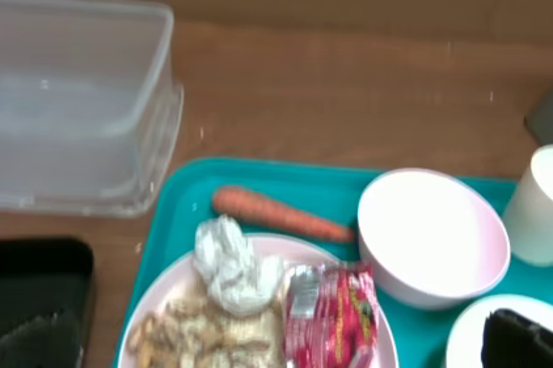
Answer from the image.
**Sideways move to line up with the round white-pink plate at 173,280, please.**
0.082 m to the left

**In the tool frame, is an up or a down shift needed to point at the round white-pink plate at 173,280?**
down

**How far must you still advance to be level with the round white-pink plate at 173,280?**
0.182 m

